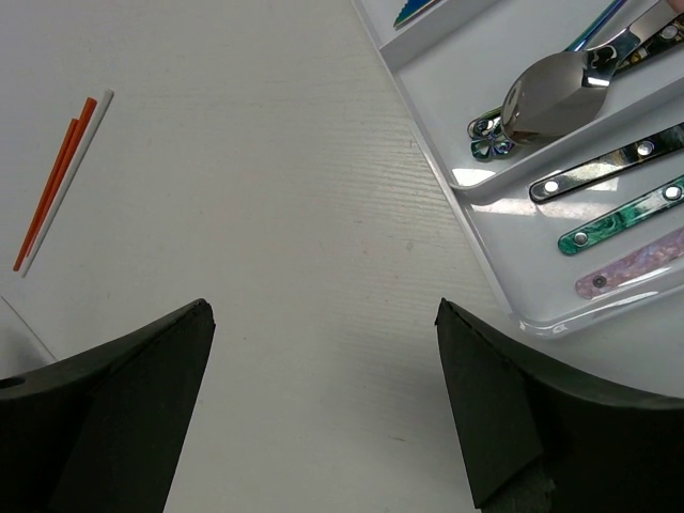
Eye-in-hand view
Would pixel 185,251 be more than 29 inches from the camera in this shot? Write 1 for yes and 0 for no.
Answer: 0
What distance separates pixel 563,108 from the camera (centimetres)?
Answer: 20.6 centimetres
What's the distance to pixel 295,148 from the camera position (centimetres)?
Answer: 31.0 centimetres
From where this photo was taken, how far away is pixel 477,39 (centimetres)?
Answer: 25.2 centimetres
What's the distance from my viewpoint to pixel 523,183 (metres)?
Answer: 0.243 metres
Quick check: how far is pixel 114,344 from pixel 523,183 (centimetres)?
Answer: 22.5 centimetres
